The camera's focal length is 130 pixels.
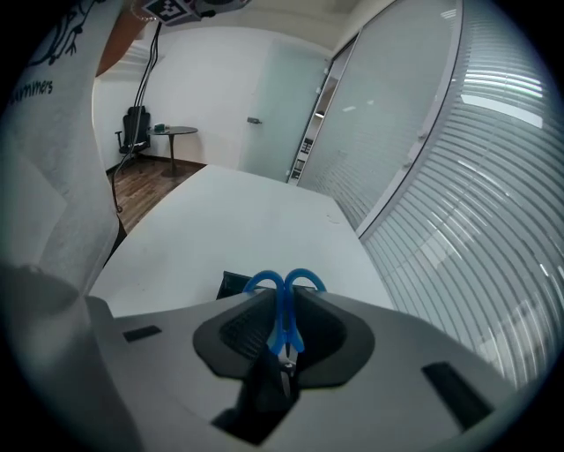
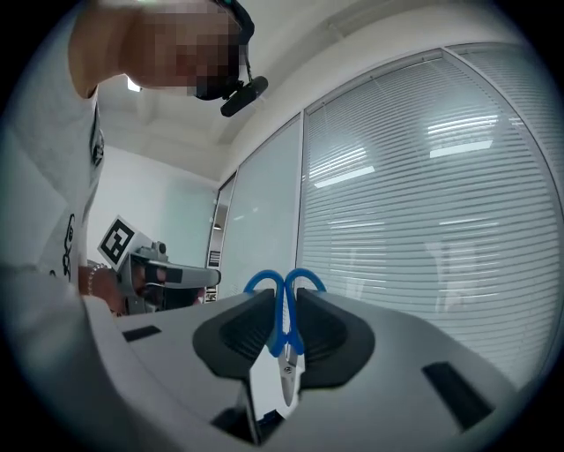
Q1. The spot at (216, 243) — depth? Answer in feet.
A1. 6.9 feet

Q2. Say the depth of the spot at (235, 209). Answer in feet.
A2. 4.4 feet

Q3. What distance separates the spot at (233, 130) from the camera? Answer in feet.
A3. 7.2 feet

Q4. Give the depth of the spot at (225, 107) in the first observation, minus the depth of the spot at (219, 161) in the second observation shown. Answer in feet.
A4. -2.9 feet

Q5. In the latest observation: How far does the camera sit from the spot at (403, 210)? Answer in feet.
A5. 1.1 feet

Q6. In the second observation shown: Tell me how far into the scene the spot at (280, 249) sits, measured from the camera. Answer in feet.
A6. 2.4 feet

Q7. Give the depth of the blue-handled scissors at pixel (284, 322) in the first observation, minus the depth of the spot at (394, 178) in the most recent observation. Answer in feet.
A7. -0.9 feet

